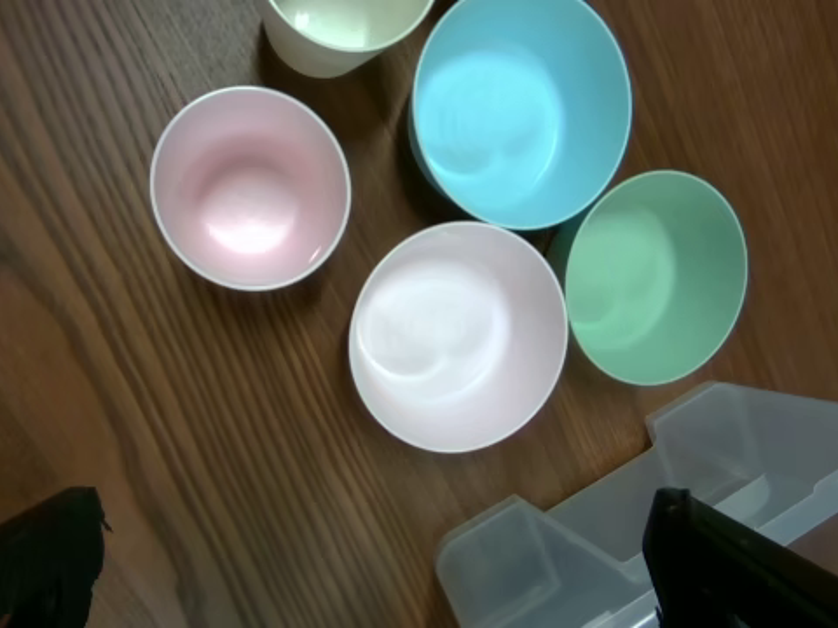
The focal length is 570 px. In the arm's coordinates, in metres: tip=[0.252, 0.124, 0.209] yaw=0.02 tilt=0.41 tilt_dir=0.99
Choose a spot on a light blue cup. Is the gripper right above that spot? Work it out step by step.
Light blue cup: at (522, 98)
Spot straight below the gripper: (278, 328)
Error right in the picture ≈ 0.139 m
Error up in the picture ≈ 0.130 m
Picture right, in the arm's axes = (cos(yaw), sin(yaw)) = (cos(0.02), sin(0.02)) = (1.000, 0.020)
Picture up, in the arm's axes = (-sin(yaw), cos(yaw)) = (-0.020, 1.000)
Move = error right × picture right + error up × picture up = 0.139 × (1.000, 0.020) + 0.130 × (-0.020, 1.000) = (0.136, 0.133) m
Goal = tip + move = (0.252, 0.124) + (0.136, 0.133) = (0.388, 0.257) m
Distance to move = √(0.136² + 0.133²) = 0.190 m
Lined up (within 0.02 m)? 0.190 ≥ 0.02, so no
